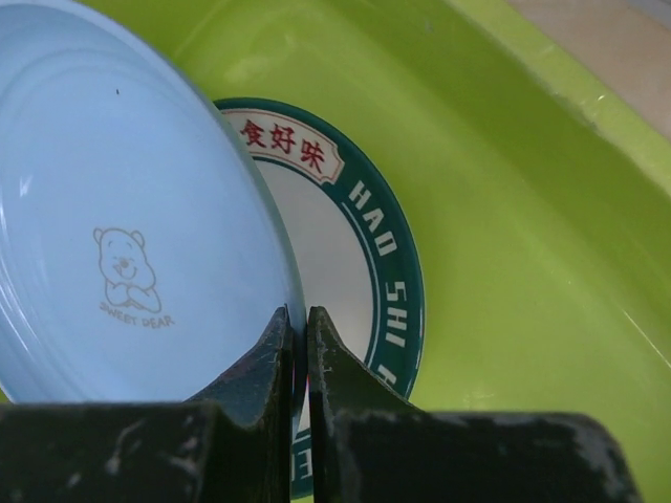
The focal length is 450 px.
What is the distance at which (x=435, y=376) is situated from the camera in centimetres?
20.9

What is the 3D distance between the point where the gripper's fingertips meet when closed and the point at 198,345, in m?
0.05

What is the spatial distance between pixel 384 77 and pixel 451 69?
4.5 centimetres

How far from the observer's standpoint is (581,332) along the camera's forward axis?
184mm

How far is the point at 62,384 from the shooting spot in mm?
210

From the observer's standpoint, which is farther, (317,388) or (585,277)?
(585,277)

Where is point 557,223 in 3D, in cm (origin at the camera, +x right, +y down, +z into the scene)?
(8.8, -1.1, 18.4)

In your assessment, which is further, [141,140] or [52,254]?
[52,254]

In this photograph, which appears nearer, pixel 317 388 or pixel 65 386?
pixel 317 388

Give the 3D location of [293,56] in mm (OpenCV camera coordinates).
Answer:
(-22, -99, 229)

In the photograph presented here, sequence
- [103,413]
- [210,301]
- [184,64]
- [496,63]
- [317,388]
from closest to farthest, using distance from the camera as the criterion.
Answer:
[103,413] < [317,388] < [496,63] < [210,301] < [184,64]

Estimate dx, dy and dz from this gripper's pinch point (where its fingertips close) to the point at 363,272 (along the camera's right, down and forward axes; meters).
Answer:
(0.023, -0.012, 0.062)

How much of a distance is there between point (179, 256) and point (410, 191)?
4.19 inches

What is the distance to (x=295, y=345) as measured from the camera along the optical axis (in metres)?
0.11

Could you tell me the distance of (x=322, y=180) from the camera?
0.21 meters

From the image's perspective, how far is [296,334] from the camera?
12.0cm

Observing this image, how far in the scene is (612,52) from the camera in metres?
0.18

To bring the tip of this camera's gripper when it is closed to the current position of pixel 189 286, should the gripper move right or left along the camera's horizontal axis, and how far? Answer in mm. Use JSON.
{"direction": "left", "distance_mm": 44}

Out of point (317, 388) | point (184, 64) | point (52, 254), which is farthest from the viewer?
point (184, 64)

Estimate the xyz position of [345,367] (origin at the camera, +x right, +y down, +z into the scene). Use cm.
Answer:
(0.2, 2.4, 9.4)

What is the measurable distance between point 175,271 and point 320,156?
0.08m

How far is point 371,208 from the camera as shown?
19.9 centimetres

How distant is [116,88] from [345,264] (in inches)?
4.71

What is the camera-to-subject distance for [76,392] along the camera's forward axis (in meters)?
0.21

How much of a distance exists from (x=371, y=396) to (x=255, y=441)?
0.04 metres

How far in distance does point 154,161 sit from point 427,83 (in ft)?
0.38

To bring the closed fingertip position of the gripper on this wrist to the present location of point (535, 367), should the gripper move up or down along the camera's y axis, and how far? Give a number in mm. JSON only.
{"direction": "down", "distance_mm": 27}
